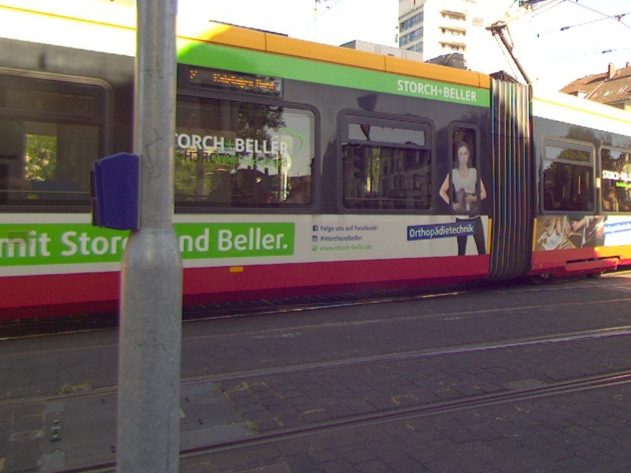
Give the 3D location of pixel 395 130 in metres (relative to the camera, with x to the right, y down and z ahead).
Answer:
(1.43, -1.82, 10.97)

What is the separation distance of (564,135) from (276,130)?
15.9 ft

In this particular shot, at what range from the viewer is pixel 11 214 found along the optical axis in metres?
6.23

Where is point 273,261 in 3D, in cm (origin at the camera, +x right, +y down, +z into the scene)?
(-46, 27, 747)

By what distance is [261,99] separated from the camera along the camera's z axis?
24.0ft

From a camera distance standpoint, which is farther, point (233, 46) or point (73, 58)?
point (233, 46)

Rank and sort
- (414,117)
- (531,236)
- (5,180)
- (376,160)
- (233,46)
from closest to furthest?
1. (5,180)
2. (233,46)
3. (414,117)
4. (531,236)
5. (376,160)

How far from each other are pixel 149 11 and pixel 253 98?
5.56 m

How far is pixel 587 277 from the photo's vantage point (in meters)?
10.8

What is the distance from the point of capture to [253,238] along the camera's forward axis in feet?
24.1

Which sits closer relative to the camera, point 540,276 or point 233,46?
point 233,46

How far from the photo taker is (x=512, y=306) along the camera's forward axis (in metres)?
7.93

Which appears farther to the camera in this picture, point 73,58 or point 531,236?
point 531,236

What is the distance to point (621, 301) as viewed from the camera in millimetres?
8134

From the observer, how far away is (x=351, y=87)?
794cm

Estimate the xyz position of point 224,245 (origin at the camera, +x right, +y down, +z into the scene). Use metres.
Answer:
(-0.98, 0.09, 7.22)

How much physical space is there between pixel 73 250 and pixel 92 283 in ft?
1.21

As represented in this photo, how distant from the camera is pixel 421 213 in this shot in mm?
8395

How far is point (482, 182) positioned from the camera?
892cm

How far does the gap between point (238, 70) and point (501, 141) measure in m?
4.15

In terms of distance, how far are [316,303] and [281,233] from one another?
1.35 metres

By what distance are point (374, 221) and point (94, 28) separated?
3756 mm

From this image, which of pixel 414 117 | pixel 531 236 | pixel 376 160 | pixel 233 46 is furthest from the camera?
pixel 376 160
